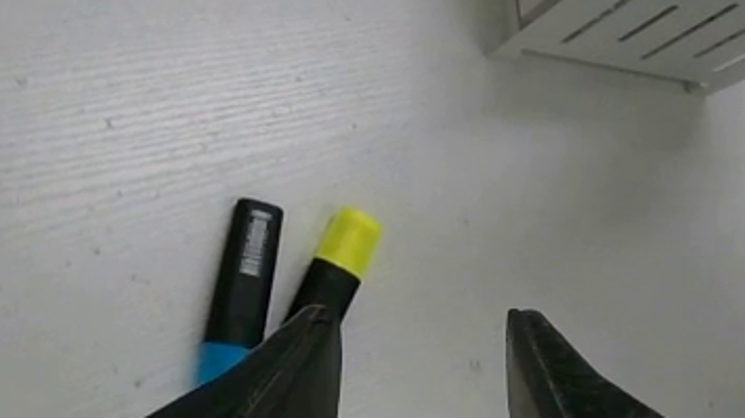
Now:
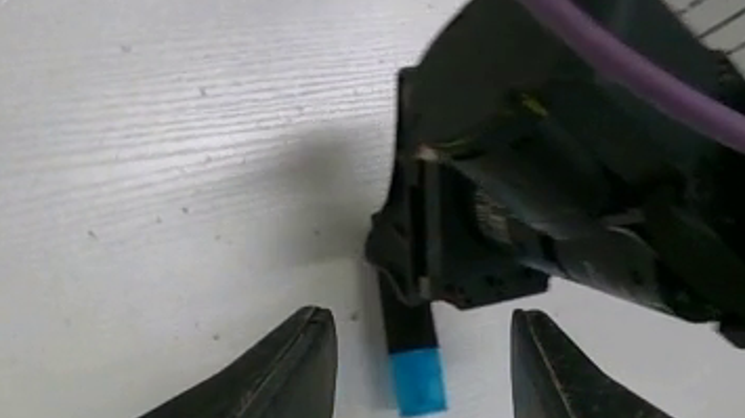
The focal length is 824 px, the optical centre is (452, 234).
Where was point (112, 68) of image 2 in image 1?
[7, 103]
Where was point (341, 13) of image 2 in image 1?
[253, 30]
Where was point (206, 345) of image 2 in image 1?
[128, 391]
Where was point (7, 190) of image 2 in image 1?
out of view
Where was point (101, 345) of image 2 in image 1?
[13, 401]
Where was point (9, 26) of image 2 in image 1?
out of view
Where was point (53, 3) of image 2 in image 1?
out of view
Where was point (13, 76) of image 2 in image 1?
out of view
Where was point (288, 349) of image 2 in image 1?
on the gripper
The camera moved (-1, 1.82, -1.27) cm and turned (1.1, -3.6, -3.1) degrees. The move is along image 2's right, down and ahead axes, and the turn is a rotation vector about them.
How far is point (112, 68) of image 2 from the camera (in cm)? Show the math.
In image 1: (7, 103)
Lens distortion: small
Corrected for the turn = (7, 103) rotated by (-1.1, 3.6, 3.1) degrees = (80, 101)
Parallax in y = 101 - 68 = 33 px
Pixels from centre = 101 - 234 = -133 px
Depth = (focal length · move down - pixels from centre · move ahead) / parallax = (824 · 1.82 - (-133) · (-1.27)) / 33 = (1499.68 - 168.91) / 33 = 1330.77 / 33 = 40.3 cm
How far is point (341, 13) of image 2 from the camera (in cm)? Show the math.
In image 1: (253, 30)
Lens distortion: small
Corrected for the turn = (253, 30) rotated by (-1.1, 3.6, 3.1) degrees = (318, 40)
Parallax in y = 40 - 13 = 27 px
Pixels from centre = 40 - 234 = -194 px
Depth = (focal length · move down - pixels from centre · move ahead) / parallax = (824 · 1.82 - (-194) · (-1.27)) / 27 = (1499.68 - 246.38) / 27 = 1253.3 / 27 = 46.4 cm
